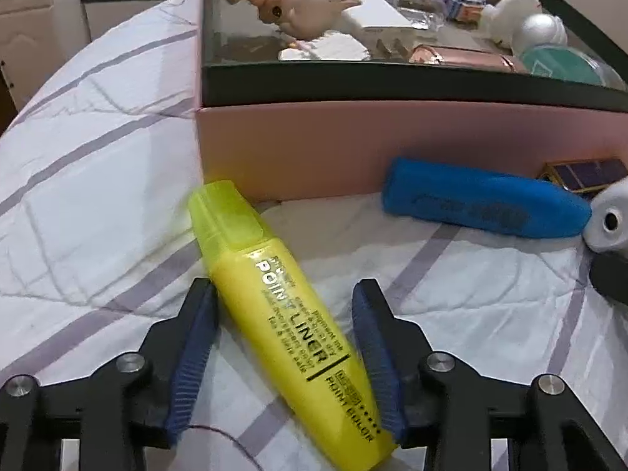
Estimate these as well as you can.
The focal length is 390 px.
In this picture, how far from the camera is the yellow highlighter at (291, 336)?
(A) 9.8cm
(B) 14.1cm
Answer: (A) 9.8cm
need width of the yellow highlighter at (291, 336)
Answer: 2.4cm
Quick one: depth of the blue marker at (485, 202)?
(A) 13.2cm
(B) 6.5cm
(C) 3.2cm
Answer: (A) 13.2cm
